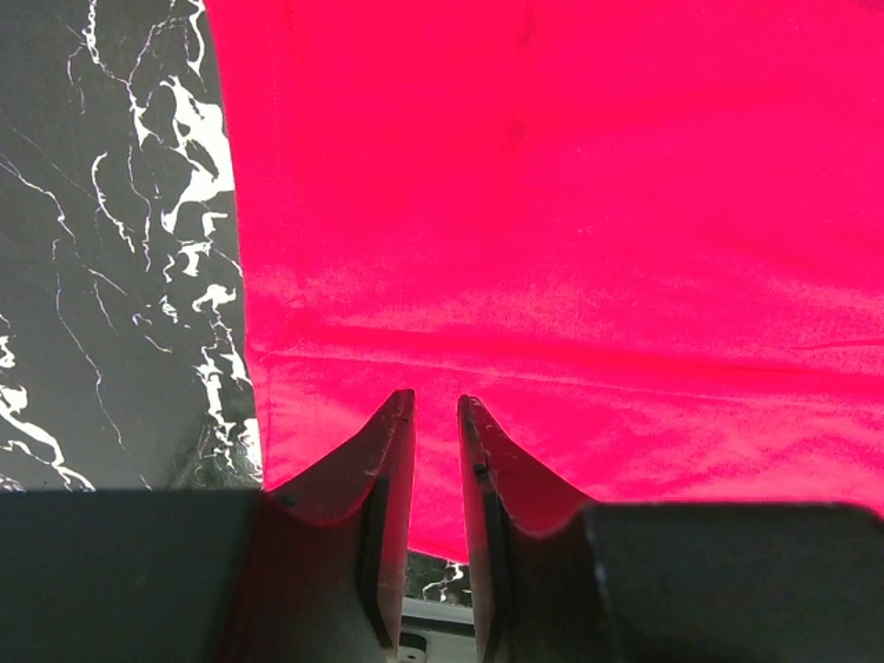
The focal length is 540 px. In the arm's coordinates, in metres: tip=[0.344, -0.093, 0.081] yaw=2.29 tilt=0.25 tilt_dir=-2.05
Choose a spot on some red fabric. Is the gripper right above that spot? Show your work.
Red fabric: at (597, 217)
Spot straight below the gripper: (455, 283)
Error right in the picture ~ 0.048 m
Error up in the picture ~ 0.030 m
Picture right, in the arm's axes = (cos(yaw), sin(yaw)) = (cos(2.29), sin(2.29)) = (-0.659, 0.752)
Picture up, in the arm's axes = (-sin(yaw), cos(yaw)) = (-0.752, -0.659)
Move = error right * picture right + error up * picture up = 0.048 * (-0.659, 0.752) + 0.030 * (-0.752, -0.659) = (-0.054, 0.016) m
Target = tip + move = (0.344, -0.093) + (-0.054, 0.016) = (0.290, -0.077) m
Distance to move = sqrt((-0.054)**2 + 0.016**2) = 0.056 m
Lined up (within 0.02 m)? 0.056 >= 0.02, so no
